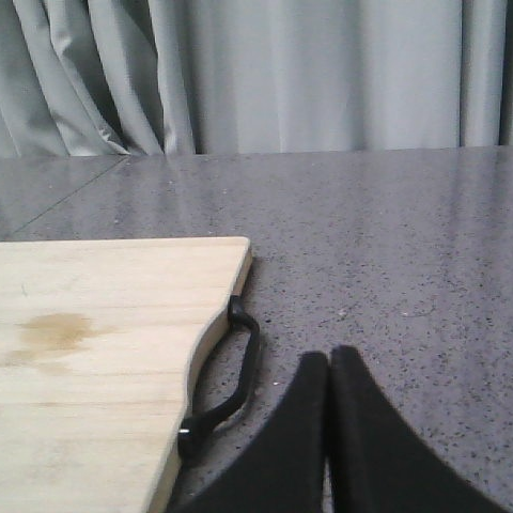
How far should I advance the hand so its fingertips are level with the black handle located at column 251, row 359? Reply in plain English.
124 mm more.
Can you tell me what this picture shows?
A light wooden board with a curved black handle on its edge rests on a dark speckled surface, with a pale curtain behind and a blurry black shape in the foreground.
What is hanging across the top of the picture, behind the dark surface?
A pale grey curtain
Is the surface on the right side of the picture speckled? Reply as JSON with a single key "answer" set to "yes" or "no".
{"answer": "yes"}
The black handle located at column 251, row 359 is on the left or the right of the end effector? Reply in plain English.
I'm going with left.
